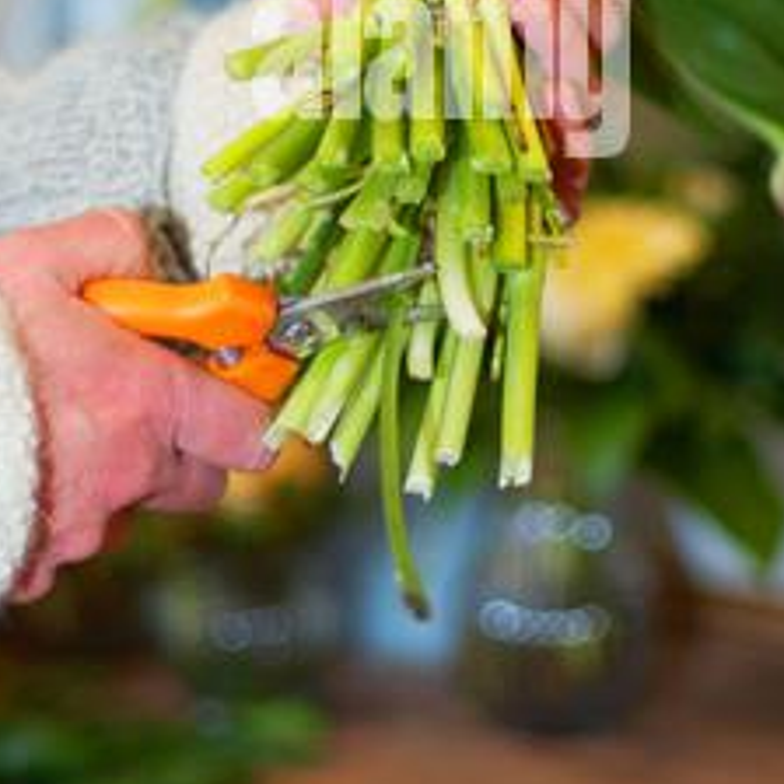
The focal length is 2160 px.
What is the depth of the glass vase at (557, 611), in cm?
98.5
